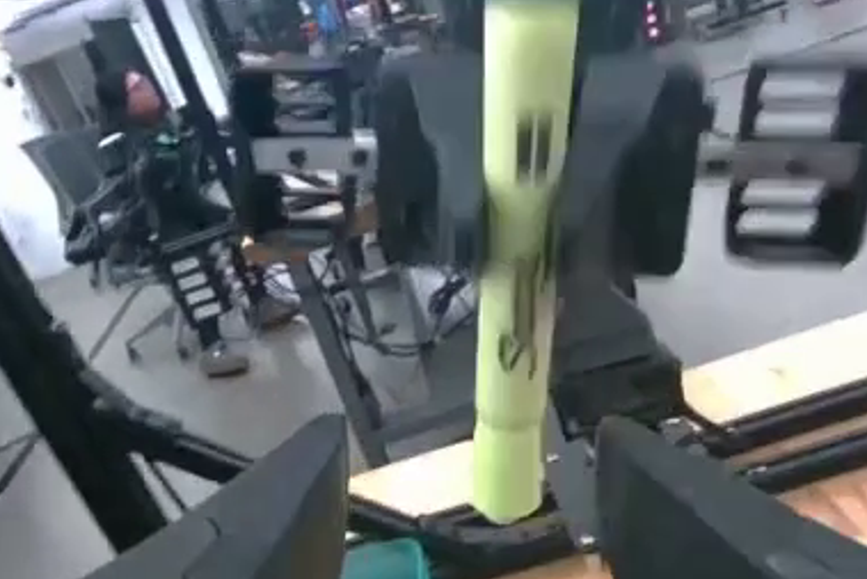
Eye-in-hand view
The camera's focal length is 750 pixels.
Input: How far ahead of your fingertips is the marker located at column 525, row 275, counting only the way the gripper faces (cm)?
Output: approximately 5.7 centimetres
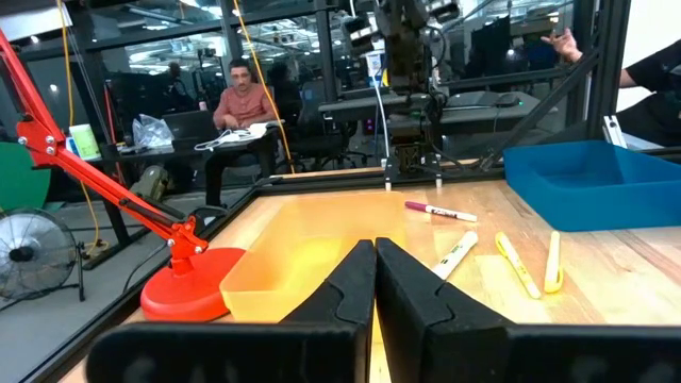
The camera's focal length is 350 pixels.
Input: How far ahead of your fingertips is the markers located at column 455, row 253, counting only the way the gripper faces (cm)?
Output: approximately 28.9 centimetres
